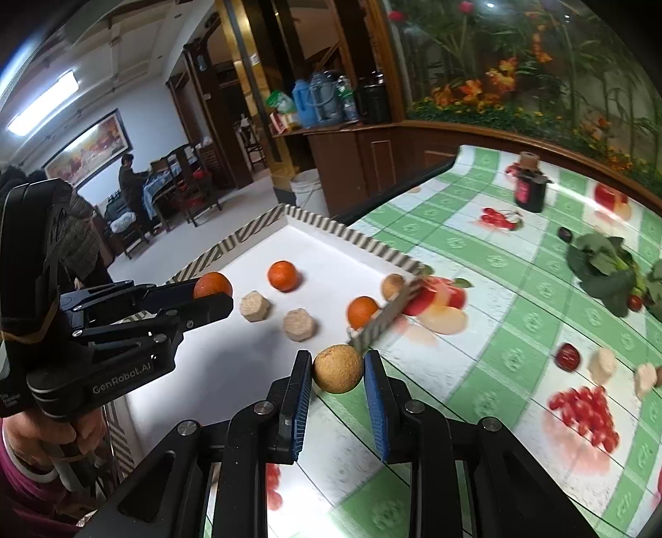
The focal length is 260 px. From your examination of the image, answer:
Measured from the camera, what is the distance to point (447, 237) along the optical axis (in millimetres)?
296

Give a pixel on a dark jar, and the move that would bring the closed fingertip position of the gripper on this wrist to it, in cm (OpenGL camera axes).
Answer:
(528, 186), offset (30.1, 20.2, -15.1)

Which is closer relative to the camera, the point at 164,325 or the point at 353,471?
the point at 164,325

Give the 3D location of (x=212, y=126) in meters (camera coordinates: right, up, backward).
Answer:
(-1.620, 2.266, -2.626)

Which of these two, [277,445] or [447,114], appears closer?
[277,445]

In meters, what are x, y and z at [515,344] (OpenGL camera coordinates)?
(0.158, -0.043, -0.176)

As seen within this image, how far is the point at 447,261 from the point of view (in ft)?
0.87

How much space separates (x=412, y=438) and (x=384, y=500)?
10.4 cm

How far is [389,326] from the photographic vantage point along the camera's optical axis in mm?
225

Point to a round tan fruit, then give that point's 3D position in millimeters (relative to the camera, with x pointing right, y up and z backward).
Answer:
(337, 368), at (2, -33, -110)

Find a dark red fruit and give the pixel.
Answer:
(566, 356)

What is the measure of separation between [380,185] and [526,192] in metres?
1.20

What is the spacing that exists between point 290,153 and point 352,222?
1.78m

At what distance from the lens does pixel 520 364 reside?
0.534 feet

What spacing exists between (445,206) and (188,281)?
358mm

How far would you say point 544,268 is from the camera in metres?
0.22

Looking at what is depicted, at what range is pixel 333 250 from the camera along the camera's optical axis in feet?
1.00

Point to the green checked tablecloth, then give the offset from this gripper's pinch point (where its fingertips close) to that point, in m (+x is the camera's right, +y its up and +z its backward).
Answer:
(497,265), offset (0.183, 0.069, -0.114)

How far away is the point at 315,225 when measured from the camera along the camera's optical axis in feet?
1.03

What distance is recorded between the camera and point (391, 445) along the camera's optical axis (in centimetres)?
6.6

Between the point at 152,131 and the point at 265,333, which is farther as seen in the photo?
the point at 152,131
